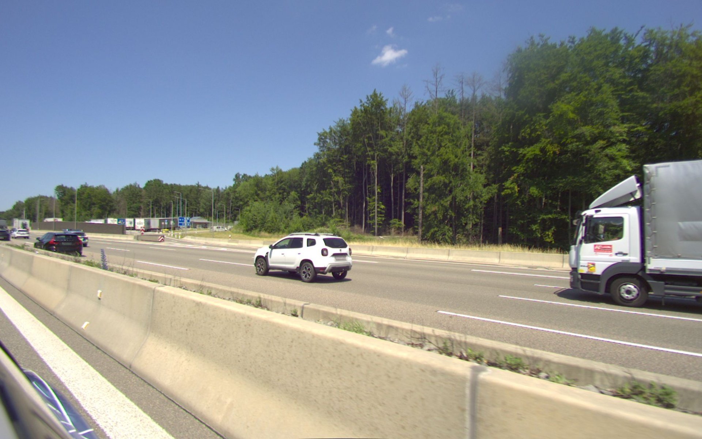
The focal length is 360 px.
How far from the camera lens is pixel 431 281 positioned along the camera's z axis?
1377cm

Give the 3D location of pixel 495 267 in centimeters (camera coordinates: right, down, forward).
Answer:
(856, 272, 2083)

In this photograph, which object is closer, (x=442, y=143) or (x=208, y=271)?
(x=208, y=271)

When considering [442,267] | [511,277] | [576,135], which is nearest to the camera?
[511,277]

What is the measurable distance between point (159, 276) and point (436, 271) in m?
12.1

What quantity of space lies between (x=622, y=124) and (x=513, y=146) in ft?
37.5

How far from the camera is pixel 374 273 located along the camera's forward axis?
1095 cm

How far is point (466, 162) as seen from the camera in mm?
45652

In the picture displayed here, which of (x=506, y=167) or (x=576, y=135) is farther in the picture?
(x=506, y=167)

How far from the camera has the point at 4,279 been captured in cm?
988

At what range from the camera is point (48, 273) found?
711 cm

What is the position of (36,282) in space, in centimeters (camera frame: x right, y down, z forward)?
(-653, 132, 770)

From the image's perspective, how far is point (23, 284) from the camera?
8.24 m

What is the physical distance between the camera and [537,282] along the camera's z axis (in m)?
14.0

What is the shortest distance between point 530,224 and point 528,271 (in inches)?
1143

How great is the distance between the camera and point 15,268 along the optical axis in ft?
32.1

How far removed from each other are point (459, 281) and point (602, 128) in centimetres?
3675

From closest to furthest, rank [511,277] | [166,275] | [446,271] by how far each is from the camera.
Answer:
[166,275] → [511,277] → [446,271]

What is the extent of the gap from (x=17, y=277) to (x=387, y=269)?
9651 mm

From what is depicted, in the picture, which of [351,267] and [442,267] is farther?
[442,267]

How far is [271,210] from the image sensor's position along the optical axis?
76.6 metres

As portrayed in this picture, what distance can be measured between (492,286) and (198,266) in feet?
44.2

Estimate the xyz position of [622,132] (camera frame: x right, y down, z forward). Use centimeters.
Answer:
(3070, -920, 4049)
